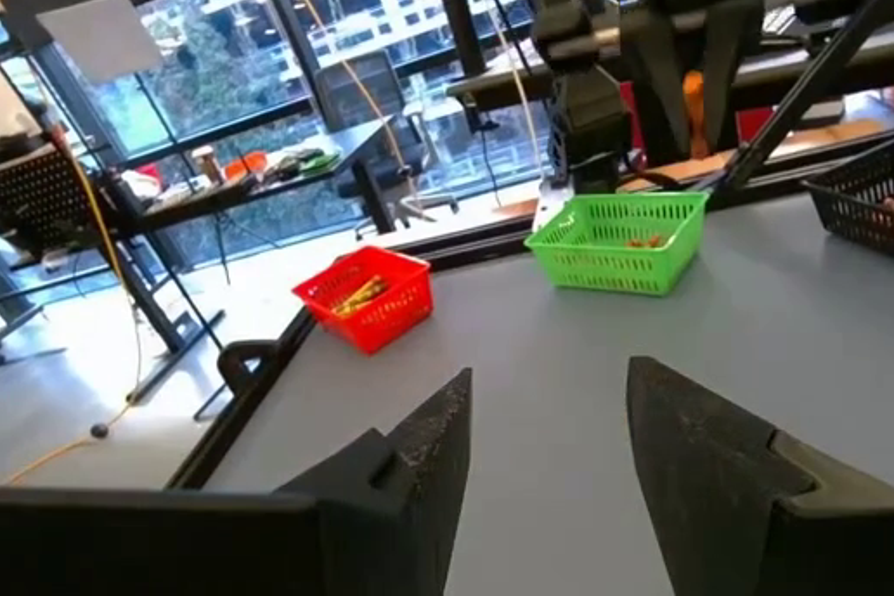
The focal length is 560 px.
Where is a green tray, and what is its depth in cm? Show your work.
Location: (579, 248)
Edge pixels: (525, 244), (699, 244)
Size in pixels = 699 − 525 = 174 px
Physical size ≈ 16.6 cm
Distance = focal length × physical size / size in pixels = 560 × 16.6 / 174 = 53.4 cm
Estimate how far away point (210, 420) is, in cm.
221.0
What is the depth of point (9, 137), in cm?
193.3
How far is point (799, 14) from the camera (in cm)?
31.8
